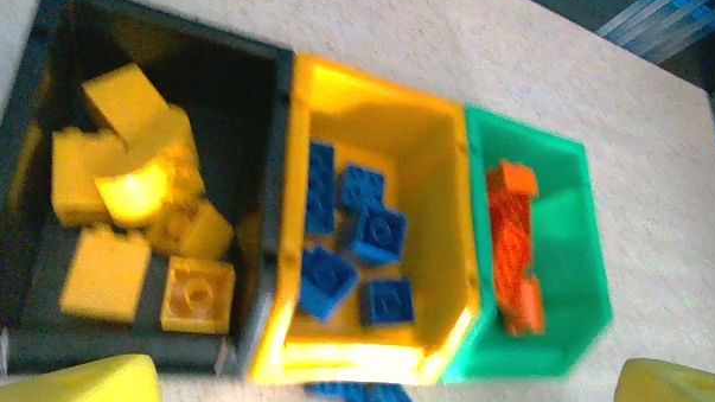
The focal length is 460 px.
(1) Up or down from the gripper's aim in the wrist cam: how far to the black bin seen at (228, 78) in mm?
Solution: It's 19 mm up.
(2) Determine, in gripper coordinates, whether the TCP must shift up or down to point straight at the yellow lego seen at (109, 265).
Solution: Go down.
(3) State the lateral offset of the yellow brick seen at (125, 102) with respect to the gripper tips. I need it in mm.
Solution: About 146 mm left, I think.
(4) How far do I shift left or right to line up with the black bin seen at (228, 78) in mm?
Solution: Just about 95 mm left.
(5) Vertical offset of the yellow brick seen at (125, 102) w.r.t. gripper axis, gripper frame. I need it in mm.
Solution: 11 mm up.
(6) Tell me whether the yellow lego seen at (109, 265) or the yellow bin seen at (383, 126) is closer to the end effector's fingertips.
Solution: My pick is the yellow lego.
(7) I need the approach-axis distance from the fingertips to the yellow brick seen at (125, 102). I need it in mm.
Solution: Something like 184 mm.
